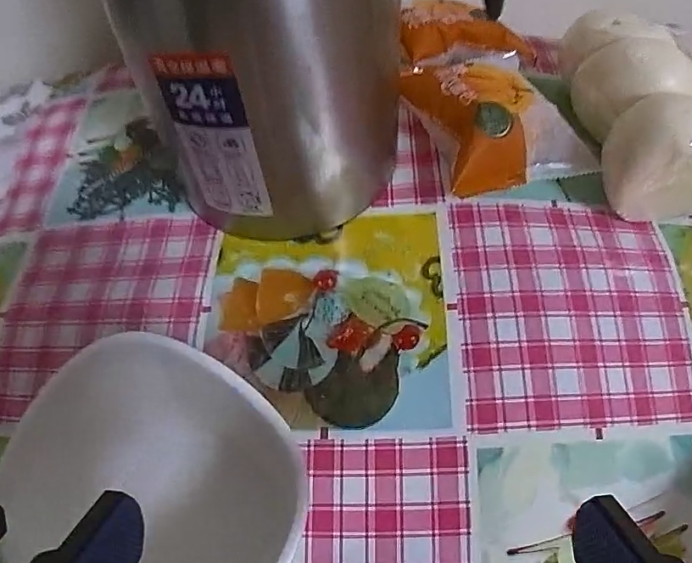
[request] is the surface at (15, 49) more distant from the lens than the surface at (169, 206)
[reply] yes
[request] the surface at (371, 45) further from lens than the surface at (590, 196)
[reply] no
[request] Say whether the surface at (569, 550) sits closer to the lens than the surface at (288, 230) does.
[reply] yes
